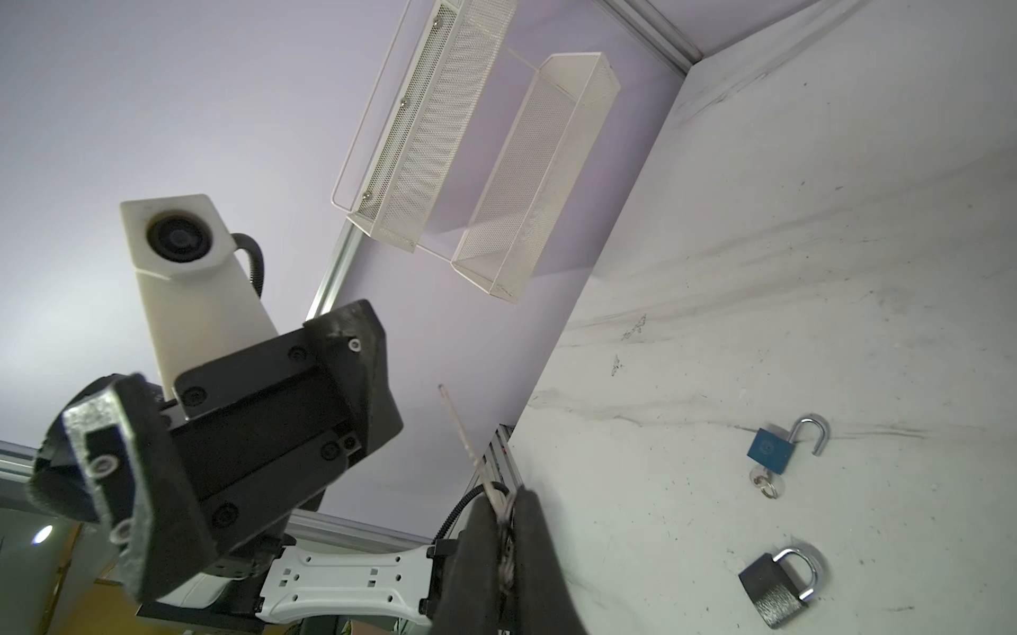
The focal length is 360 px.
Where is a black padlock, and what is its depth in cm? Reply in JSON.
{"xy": [778, 600], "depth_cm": 23.9}
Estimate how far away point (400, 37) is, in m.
0.52
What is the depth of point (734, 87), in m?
0.49
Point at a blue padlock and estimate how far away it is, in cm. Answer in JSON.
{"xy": [771, 451], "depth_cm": 27.7}
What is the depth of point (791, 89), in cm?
40.2
